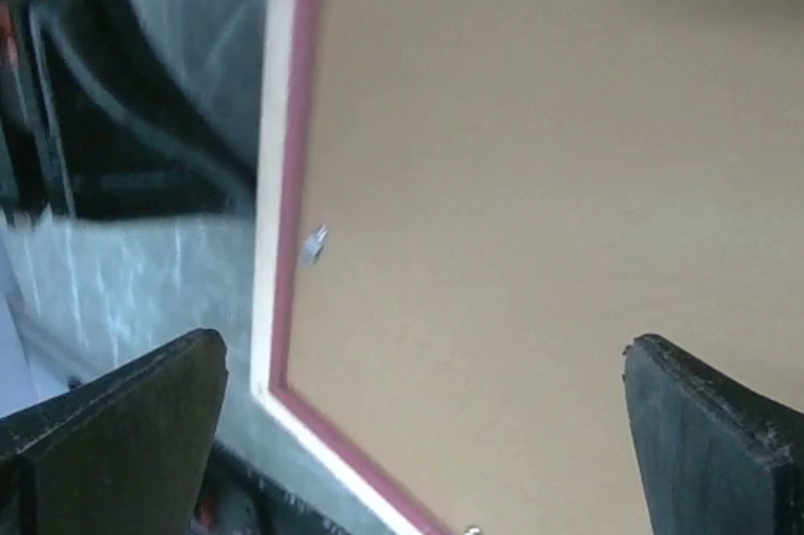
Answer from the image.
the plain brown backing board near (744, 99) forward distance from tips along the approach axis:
0.075 metres
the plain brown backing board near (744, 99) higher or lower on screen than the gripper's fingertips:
higher
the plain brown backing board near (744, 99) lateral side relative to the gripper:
right
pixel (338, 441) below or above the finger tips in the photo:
below
